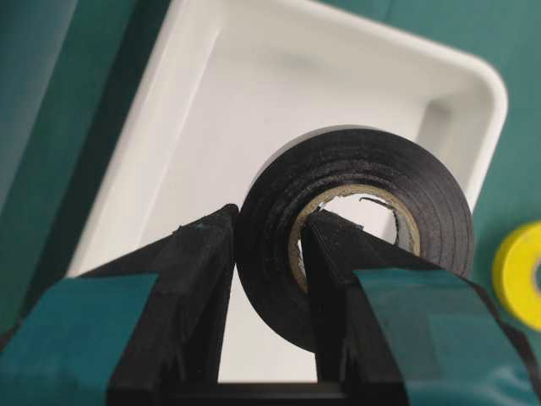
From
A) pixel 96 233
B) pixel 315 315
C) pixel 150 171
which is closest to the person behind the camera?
pixel 315 315

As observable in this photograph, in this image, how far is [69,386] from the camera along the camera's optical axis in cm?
7.3

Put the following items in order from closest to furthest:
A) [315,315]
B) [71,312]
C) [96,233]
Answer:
[71,312]
[315,315]
[96,233]

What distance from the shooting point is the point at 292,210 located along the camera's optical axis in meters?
0.146

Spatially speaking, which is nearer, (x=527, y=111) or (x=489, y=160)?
(x=489, y=160)

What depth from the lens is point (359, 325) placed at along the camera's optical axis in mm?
87

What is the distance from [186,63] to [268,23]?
2.45 inches

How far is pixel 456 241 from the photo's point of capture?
145 mm

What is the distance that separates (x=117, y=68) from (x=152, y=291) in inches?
12.60

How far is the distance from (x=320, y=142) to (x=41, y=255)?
0.296 meters

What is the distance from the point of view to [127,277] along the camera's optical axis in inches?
4.04

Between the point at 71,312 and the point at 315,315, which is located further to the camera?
the point at 315,315

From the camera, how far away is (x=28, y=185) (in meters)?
0.381

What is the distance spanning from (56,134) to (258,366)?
217 mm

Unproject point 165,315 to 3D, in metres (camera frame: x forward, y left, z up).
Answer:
(0.089, 0.016, -0.019)

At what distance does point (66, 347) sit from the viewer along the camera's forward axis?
0.080 m

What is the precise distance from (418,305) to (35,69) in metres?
0.366

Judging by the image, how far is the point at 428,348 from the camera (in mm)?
78

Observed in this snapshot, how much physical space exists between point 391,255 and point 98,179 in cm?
30.8

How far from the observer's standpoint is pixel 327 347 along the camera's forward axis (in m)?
0.115

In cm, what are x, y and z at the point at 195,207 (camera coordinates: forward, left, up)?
(37.9, 4.7, -0.6)

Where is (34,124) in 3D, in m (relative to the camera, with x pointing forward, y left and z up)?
(0.383, 0.163, 0.053)
